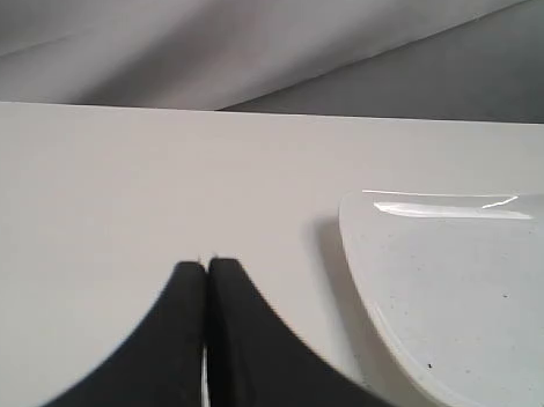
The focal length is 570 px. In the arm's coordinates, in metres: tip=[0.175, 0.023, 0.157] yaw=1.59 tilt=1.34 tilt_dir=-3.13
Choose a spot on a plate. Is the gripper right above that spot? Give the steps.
Plate: pixel (390, 302)
Going straight down, the gripper lands: below the image
Error right in the image ≈ 0.132 m
Error up in the image ≈ 0.193 m
Image right, in the arm's axes = (cos(yaw), sin(yaw)) = (cos(1.59), sin(1.59)) = (-0.019, 1.000)
Image up, in the arm's axes = (-sin(yaw), cos(yaw)) = (-1.000, -0.019)
Move = error right * image right + error up * image up = 0.132 * (-0.019, 1.000) + 0.193 * (-1.000, -0.019) = (-0.196, 0.128) m
Target = tip + move = (0.175, 0.023) + (-0.196, 0.128) = (-0.021, 0.151) m
Length of the move = sqrt((-0.196)^2 + 0.128^2) = 0.234 m
Lined up (within 0.02 m)? 0.234 >= 0.02, so no
